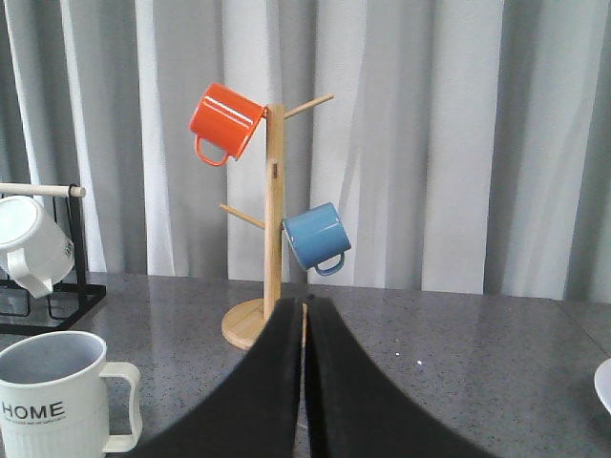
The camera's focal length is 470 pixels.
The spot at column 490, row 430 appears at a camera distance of 17.5 in.
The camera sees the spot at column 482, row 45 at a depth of 24.9 in.
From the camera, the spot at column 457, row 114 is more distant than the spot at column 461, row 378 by 5.5 in.
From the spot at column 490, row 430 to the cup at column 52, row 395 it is 14.9 in.
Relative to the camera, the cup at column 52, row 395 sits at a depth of 13.6 in.
